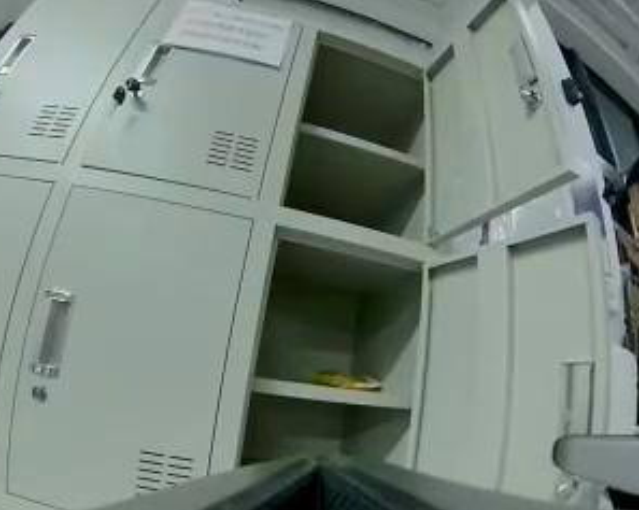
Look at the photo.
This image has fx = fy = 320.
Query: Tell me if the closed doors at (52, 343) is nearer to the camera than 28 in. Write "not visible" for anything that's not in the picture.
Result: yes
